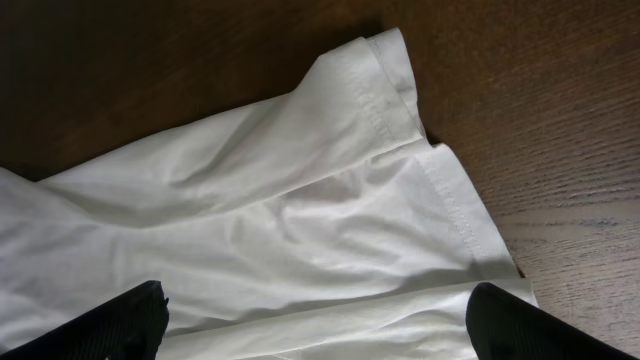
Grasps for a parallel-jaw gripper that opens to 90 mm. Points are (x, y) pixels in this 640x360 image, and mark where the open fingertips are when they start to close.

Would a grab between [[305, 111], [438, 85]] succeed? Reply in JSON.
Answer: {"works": false, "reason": "finger_hits_object"}

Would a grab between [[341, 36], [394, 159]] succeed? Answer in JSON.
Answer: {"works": true}

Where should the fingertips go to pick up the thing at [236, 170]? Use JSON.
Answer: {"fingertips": [[304, 59], [359, 174]]}

